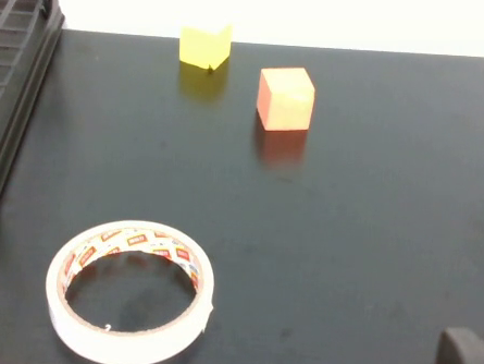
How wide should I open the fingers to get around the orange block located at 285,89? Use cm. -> 4.7 centimeters.
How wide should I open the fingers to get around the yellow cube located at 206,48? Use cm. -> 4.9 centimeters.
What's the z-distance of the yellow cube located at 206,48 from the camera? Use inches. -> 23.7 inches.
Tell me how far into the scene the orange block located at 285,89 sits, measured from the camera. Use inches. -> 20.8 inches.
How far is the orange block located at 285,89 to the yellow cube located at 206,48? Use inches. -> 4.3 inches.
